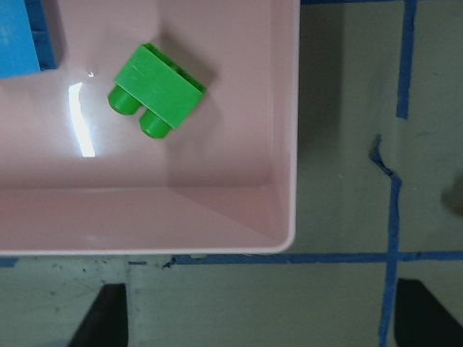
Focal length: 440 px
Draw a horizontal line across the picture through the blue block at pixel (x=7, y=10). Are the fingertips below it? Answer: Yes.
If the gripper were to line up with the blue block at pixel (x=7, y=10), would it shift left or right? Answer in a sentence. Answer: To reach the blue block at pixel (x=7, y=10), the hand has to go left.
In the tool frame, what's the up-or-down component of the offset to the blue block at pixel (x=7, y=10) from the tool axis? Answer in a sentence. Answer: On the wrist cam picture, the blue block at pixel (x=7, y=10) is away from where the fingers aim, vertically, by 13.1 centimetres up.
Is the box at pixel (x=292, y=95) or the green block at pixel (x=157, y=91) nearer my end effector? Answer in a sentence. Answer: Between the box at pixel (x=292, y=95) and the green block at pixel (x=157, y=91), my fingertips are closest to the box.
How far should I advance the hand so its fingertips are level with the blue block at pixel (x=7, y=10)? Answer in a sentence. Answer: The along-axis distance from the fingertips to the blue block at pixel (x=7, y=10) works out to 19.2 centimetres.
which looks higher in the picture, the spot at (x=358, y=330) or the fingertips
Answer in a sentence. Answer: The fingertips are higher in the picture.
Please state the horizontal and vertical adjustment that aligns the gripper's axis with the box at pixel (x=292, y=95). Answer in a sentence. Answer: Aligning the claw with the box at pixel (x=292, y=95) in the gripper's frame takes 3.0 centimetres right and 6.8 centimetres up.
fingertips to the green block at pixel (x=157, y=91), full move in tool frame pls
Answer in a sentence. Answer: The fingertips will meet the green block at pixel (x=157, y=91) after a gripper-frame move of 6.6 centimetres left, 6.9 centimetres up and 19.6 centimetres forward.
